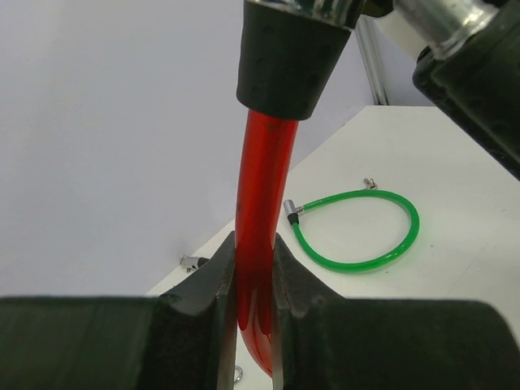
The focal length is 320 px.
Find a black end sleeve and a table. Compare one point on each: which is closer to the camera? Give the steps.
Black end sleeve: pixel (288, 57), depth ~ 6.7 cm
Table: pixel (455, 204), depth ~ 48.6 cm
Depths: 6.7 < 48.6
Closer to the camera: black end sleeve
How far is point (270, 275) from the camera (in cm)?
10.6
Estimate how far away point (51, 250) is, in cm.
54.8
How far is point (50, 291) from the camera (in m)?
0.564
